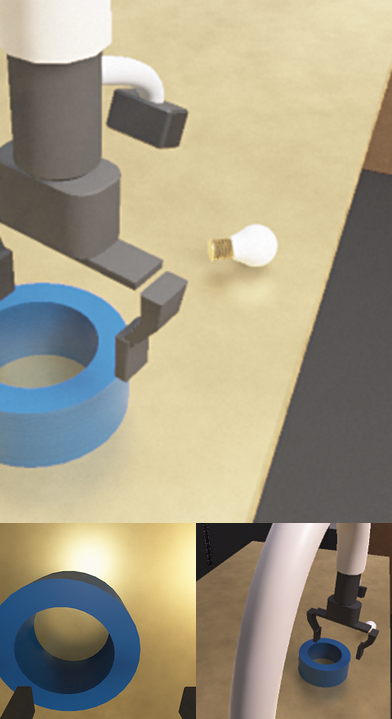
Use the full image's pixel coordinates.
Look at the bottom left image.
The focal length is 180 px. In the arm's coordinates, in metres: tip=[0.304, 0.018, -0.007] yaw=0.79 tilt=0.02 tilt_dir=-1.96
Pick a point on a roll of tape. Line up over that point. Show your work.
Roll of tape: at (52, 671)
Going straight down, the gripper lands at: (101, 637)
Error right in the image ≈ -0.046 m
Error up in the image ≈ -0.025 m
Image right, in the arm's axes = (cos(yaw), sin(yaw)) = (cos(0.79), sin(0.79)) = (0.704, 0.710)
Image up, in the arm's axes = (-sin(yaw), cos(yaw)) = (-0.710, 0.704)
Move = error right × image right + error up × image up = -0.046 × (0.704, 0.710) + (-0.025) × (-0.710, 0.704) = (-0.015, -0.050) m
Target = tip + move = (0.304, 0.018) + (-0.015, -0.050) = (0.289, -0.032) m
Length of the move = √((-0.015)² + (-0.050)²) = 0.052 m
Lined up before the move (within 0.02 m)? 0.052 ≥ 0.02, so no
